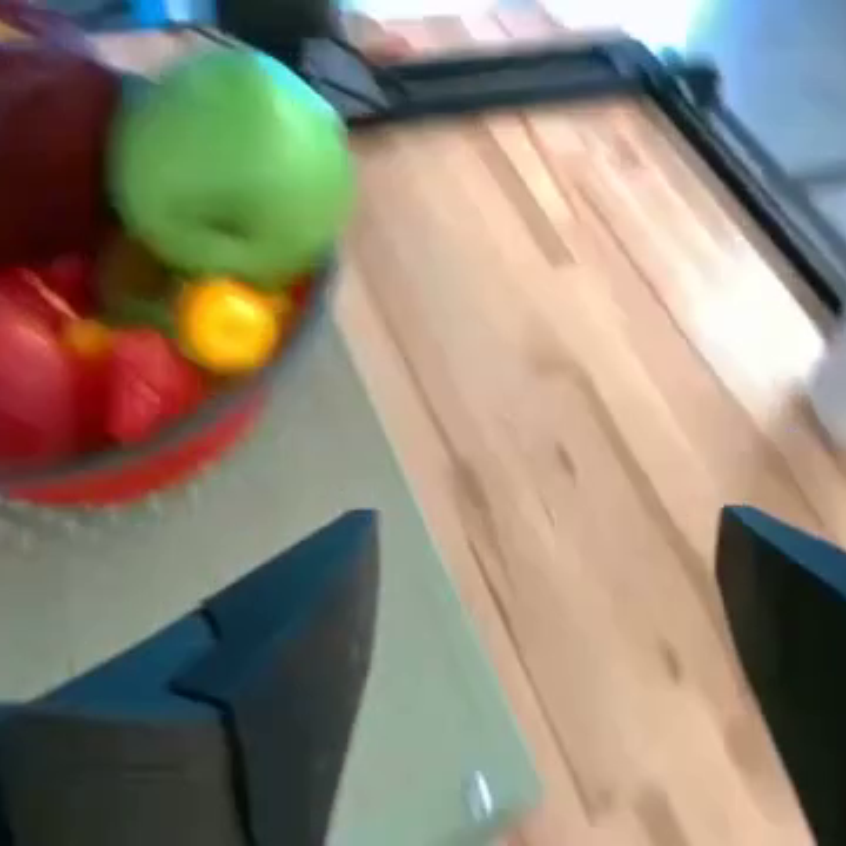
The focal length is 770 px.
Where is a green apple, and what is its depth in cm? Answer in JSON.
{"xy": [229, 156], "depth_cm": 23.5}
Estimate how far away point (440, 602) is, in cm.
30.1
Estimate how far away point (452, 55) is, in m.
0.737
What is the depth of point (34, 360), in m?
0.200
